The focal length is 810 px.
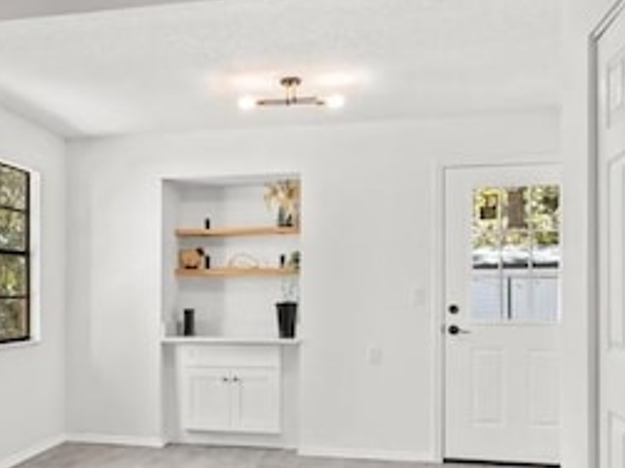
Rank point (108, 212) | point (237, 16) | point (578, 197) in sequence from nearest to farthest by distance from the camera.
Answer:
point (578, 197) < point (237, 16) < point (108, 212)

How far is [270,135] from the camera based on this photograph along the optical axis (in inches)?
244

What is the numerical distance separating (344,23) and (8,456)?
11.5 ft

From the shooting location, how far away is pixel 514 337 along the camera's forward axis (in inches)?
233

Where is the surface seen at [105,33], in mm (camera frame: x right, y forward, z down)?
(-996, 3870, -956)

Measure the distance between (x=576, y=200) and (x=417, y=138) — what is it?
120 inches

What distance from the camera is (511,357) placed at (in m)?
5.91

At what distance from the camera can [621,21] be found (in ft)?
8.85

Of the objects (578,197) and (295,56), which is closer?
(578,197)

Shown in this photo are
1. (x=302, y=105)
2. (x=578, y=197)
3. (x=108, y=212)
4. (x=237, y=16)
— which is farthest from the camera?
(x=108, y=212)

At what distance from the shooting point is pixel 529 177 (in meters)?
6.00

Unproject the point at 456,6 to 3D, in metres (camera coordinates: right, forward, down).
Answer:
(0.59, 3.77, -0.97)

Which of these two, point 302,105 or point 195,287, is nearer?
point 302,105

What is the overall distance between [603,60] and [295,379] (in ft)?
12.5

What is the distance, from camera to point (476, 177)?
603cm

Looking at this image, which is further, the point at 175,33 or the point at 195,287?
the point at 195,287

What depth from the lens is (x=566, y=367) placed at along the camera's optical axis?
320cm

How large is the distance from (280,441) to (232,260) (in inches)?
59.8

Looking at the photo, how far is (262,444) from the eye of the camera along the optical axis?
6.15 meters

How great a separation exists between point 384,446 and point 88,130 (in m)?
3.19

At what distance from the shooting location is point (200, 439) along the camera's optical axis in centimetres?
621

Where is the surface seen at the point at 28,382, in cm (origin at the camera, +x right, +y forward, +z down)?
(-203, 552, 106)

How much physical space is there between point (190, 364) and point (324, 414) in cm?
109
